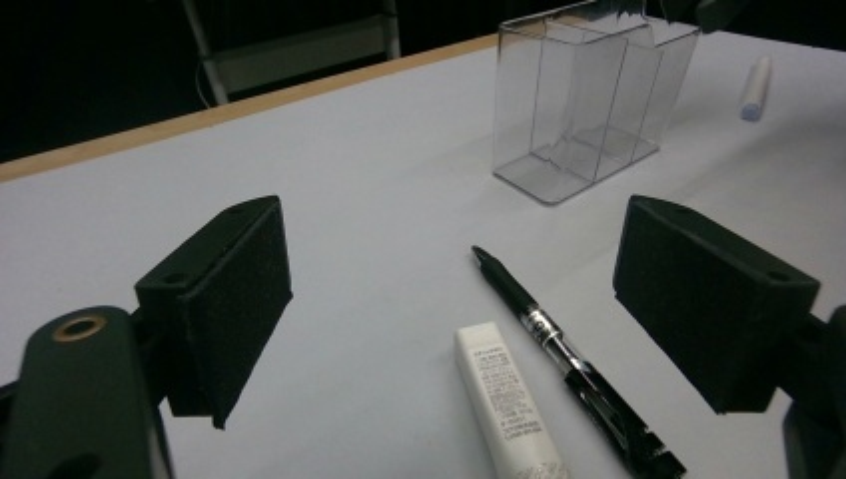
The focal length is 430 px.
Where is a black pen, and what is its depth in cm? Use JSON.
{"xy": [569, 360], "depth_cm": 18.7}
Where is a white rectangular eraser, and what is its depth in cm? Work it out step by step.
Position in the image: (503, 410)
Edge pixels: (479, 420), (531, 395)
Span in pixels = sqrt((531 - 479)^2 + (420 - 395)^2) = 58 px
Real span ≈ 2.2 cm
Distance = focal length * real span / span in pixels = 430 * 2.2 / 58 = 16.3 cm
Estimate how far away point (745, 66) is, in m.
0.456
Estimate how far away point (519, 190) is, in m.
0.302
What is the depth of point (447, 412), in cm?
18.0
